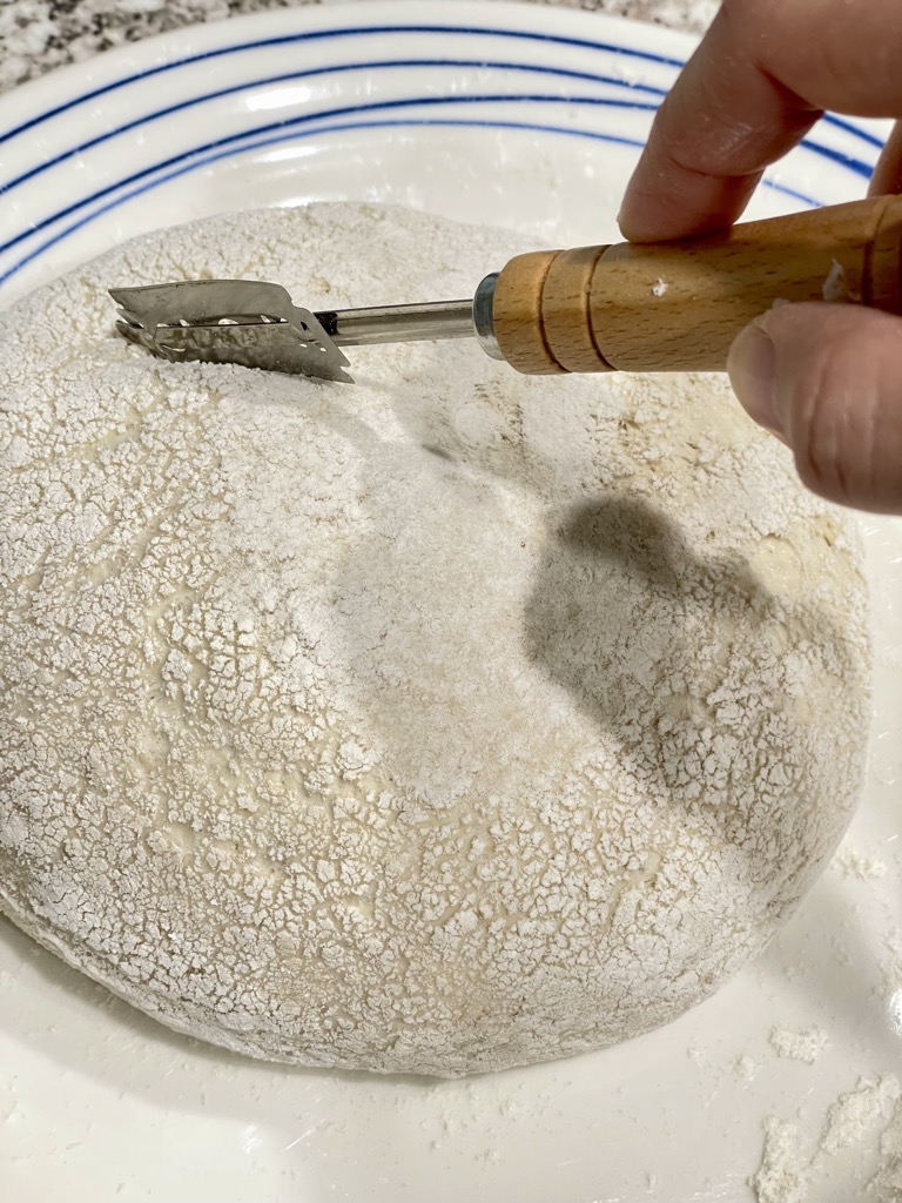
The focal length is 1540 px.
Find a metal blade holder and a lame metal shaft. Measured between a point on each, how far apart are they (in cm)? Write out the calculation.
Metal blade holder: at (283, 323), depth: about 29.5 cm
Lame metal shaft: at (398, 322), depth: about 28.3 cm
Gap across the image: about 2.3 cm
Depth gap = 29.5 - 28.3 = 1.2 cm
Straight-line distance = sqrt(gap across the image^2 + depth gap^2) = sqrt(2.3^2 + 1.2^2) = 2.6 cm
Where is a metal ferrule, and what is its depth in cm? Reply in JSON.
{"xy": [486, 316], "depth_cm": 26.1}
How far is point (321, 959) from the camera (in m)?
0.289
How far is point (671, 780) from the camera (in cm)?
29.1
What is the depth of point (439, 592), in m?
0.291
